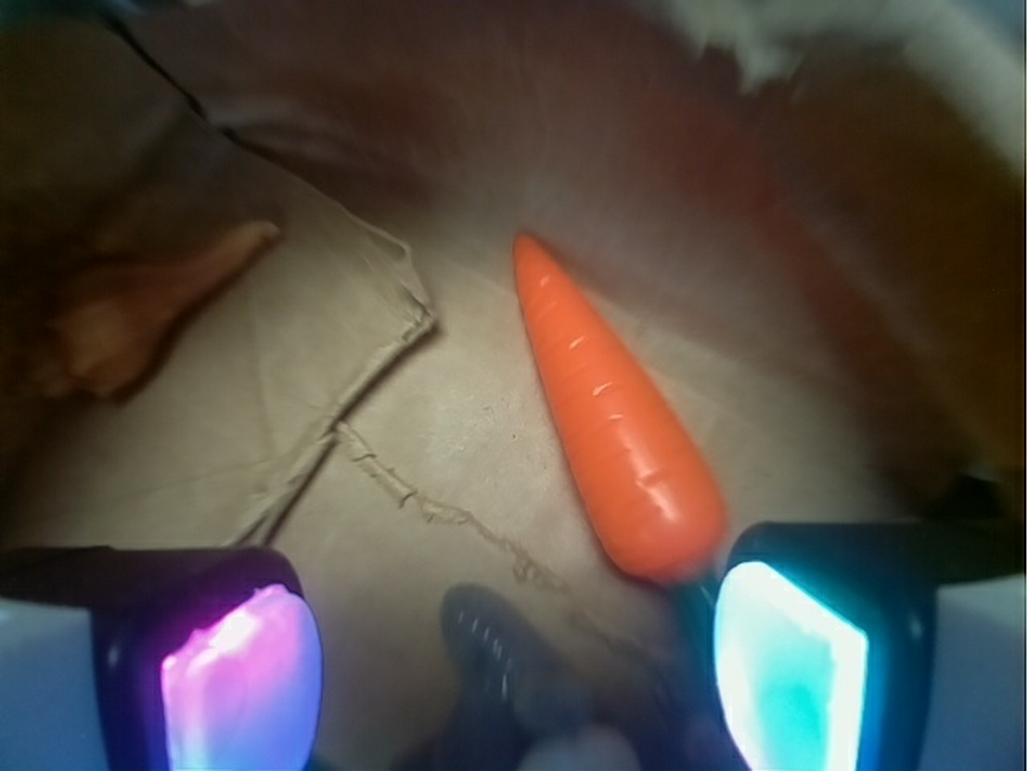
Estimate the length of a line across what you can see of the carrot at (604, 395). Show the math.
Physical size ≈ 9.6 cm
Edge pixels: (535, 238), (686, 579)
Size in pixels = √((686 − 535)² + (579 − 238)²) = 373 px
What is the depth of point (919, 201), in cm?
8.1
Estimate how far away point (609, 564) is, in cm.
13.5
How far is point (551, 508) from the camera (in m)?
0.14
